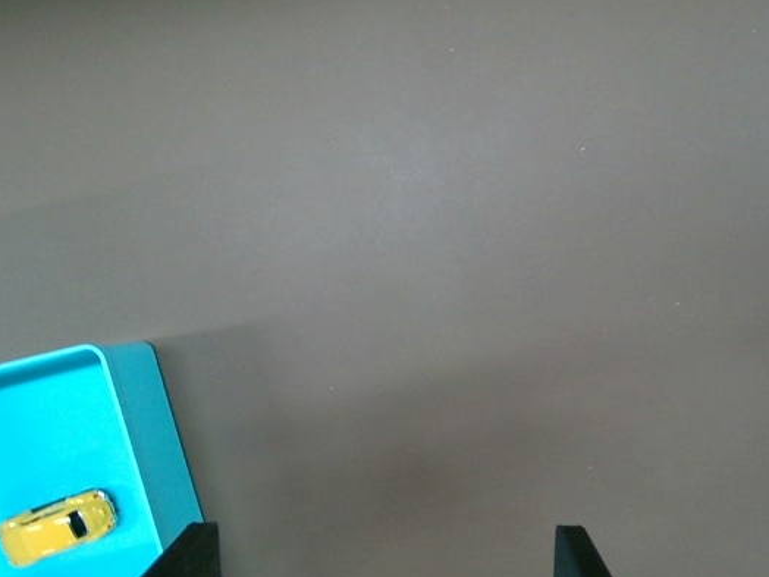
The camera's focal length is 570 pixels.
Whats the length of the yellow beetle car
A rough figure will do.
Answer: The length of the yellow beetle car is about 4 inches.
Am I right that the yellow beetle car is wider than 3 inches? Yes or no?
Answer: No
From where this photo was taken, how far away is the cyan tray? A rough figure will do.
Answer: The depth of the cyan tray is 21 inches.
